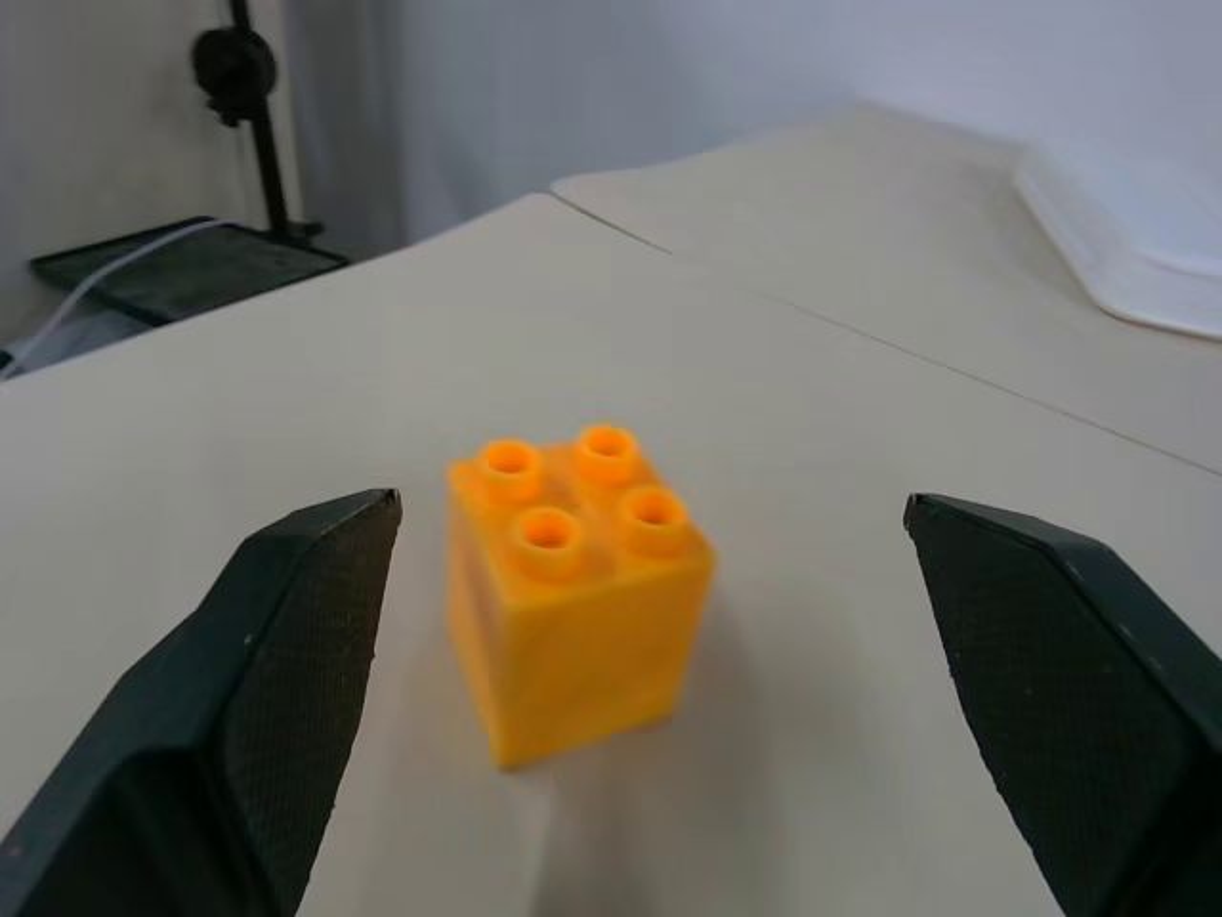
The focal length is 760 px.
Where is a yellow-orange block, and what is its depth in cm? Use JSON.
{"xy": [575, 595], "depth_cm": 10.4}
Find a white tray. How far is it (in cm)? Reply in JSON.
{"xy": [1137, 237], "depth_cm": 31.3}
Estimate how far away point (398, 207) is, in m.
0.872
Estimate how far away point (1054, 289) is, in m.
0.311
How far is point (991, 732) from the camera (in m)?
0.079
